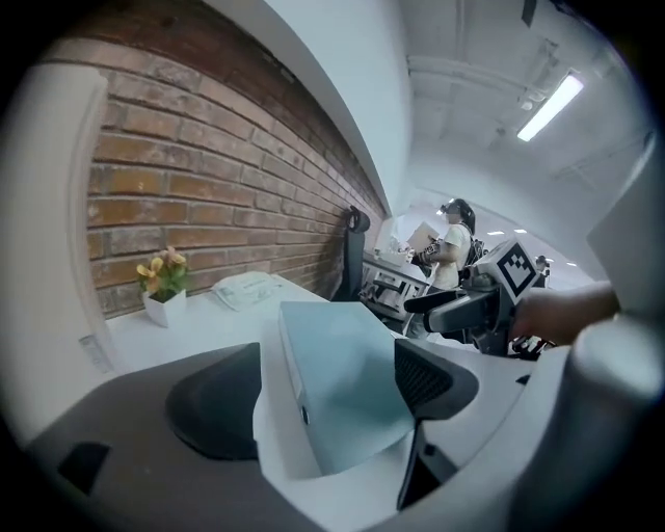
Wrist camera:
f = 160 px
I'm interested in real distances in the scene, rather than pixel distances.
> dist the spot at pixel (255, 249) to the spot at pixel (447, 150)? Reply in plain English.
Between the spot at pixel (255, 249) and the spot at pixel (447, 150), the distance is 3301 millimetres.
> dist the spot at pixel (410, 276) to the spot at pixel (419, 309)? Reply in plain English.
Between the spot at pixel (410, 276) and the spot at pixel (419, 309), the distance is 1296 millimetres.
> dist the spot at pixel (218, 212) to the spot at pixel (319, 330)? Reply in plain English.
Between the spot at pixel (218, 212) and the spot at pixel (319, 330), the distance is 376 millimetres.
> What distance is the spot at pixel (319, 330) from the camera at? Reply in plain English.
The z-distance from the camera to the spot at pixel (319, 330) is 295 millimetres.
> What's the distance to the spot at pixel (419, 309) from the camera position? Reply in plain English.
Measured from the camera, the spot at pixel (419, 309) is 259 millimetres away.
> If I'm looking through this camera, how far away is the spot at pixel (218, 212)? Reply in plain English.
The spot at pixel (218, 212) has a depth from the camera of 345 millimetres.
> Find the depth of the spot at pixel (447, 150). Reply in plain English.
Seen from the camera, the spot at pixel (447, 150) lies at a depth of 1902 millimetres.
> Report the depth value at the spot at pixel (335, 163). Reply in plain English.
The distance from the camera to the spot at pixel (335, 163) is 722 millimetres.
